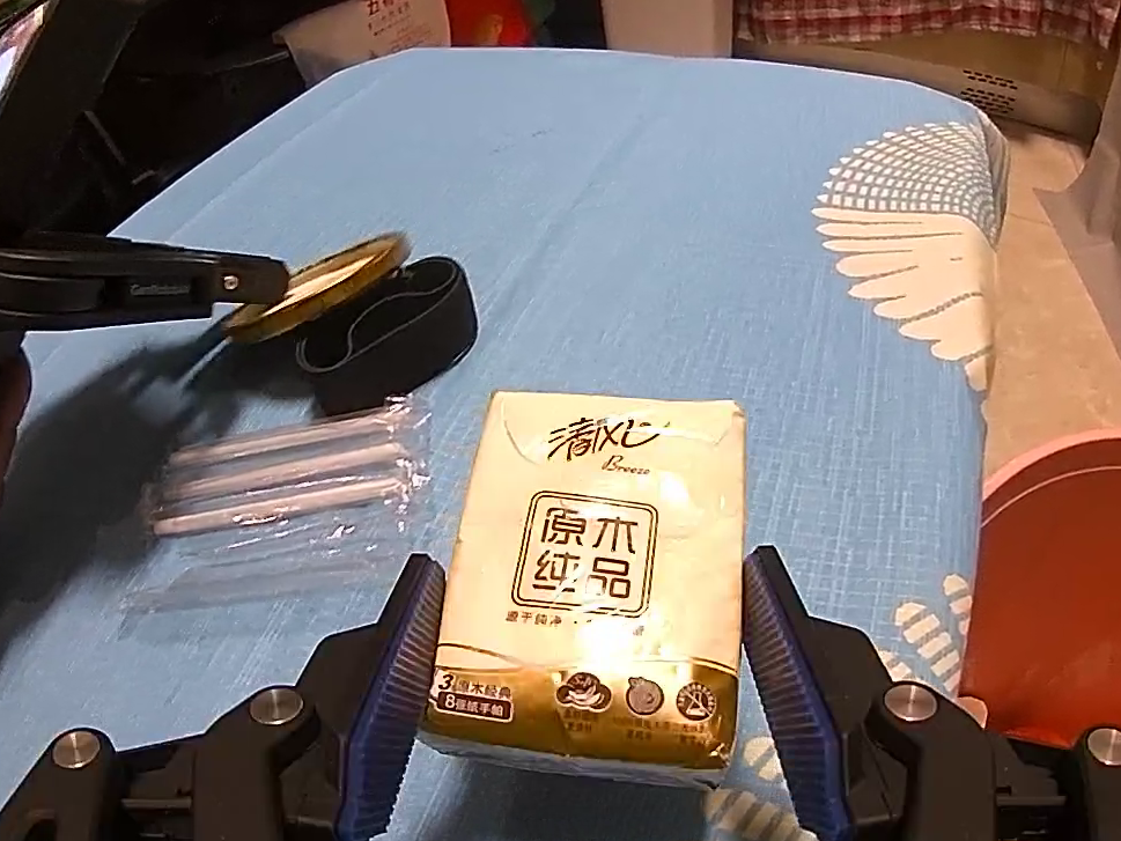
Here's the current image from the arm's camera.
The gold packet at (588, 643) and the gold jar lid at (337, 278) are 16.9 centimetres apart.
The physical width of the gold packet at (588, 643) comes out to 4.9 centimetres.
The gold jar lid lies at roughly 22.9 centimetres from the camera.
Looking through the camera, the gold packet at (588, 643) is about 10.8 centimetres away.
